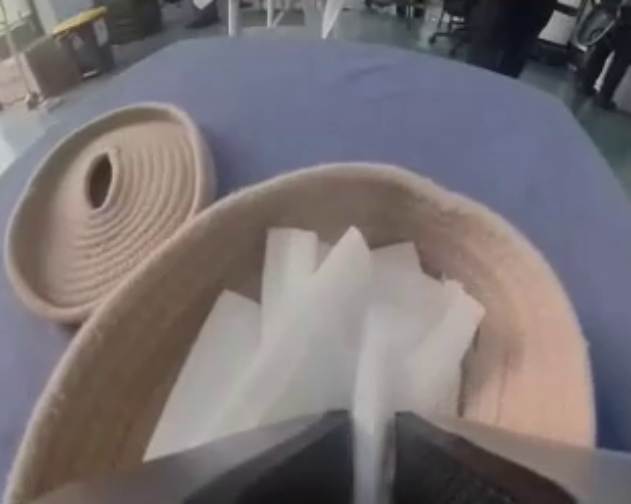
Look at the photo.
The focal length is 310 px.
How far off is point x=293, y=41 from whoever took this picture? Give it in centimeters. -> 41.7 cm
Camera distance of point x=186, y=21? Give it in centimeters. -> 326.0 cm
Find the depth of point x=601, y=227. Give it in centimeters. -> 19.1 cm
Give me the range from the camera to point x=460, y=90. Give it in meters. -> 0.321 m
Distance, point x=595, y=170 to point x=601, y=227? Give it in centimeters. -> 9.4 cm
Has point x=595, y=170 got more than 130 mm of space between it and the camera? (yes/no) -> yes
